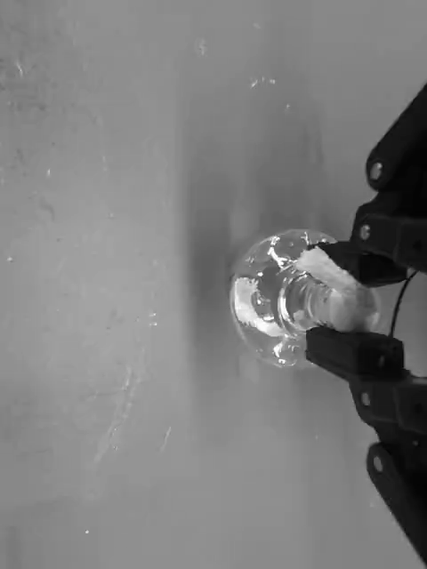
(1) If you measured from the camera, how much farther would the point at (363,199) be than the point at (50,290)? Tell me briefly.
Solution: Around 0.038 metres deeper.
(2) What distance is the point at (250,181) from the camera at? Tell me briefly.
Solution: Close to 0.233 metres.
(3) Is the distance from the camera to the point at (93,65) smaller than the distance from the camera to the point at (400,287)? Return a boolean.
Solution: true
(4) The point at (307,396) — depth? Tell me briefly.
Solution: Approximately 0.240 metres.
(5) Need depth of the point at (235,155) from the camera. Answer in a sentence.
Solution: It's roughly 0.232 metres from the lens.
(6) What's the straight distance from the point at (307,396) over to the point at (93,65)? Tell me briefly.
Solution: roughly 0.260 metres
